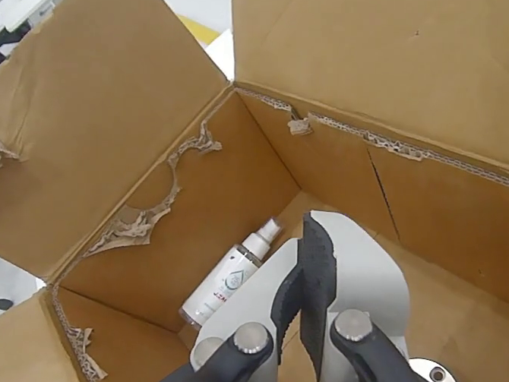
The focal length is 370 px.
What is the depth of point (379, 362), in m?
0.08
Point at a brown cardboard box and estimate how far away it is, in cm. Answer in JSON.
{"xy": [504, 67], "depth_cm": 15.4}
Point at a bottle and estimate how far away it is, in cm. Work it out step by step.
Location: (241, 260)
Endpoints: (185, 319), (278, 223)
Size in pixels = √((278 − 185)² + (319 − 223)²) = 134 px
Real size ≈ 13.5 cm
Depth = focal length × real size ÷ size in pixels = 370 × 13.5 ÷ 134 = 37.3 cm
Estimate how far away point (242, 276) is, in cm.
37.3
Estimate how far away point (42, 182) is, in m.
0.26
